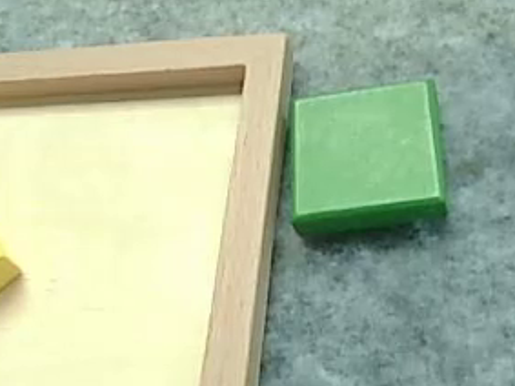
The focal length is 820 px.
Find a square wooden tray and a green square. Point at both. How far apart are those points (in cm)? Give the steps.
Square wooden tray: pixel (121, 164), depth ~ 20.8 cm
Green square: pixel (366, 146), depth ~ 18.8 cm
Offset across the image ~ 6.2 cm
Depth offset = 20.8 - 18.8 = 2.0 cm
Straight-line distance = sqrt(offset across the image**2 + depth offset**2) = sqrt(6.2**2 + 2.0**2) = 6.5 cm
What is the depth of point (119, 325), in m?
0.188
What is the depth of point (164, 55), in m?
0.211
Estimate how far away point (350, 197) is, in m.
0.183
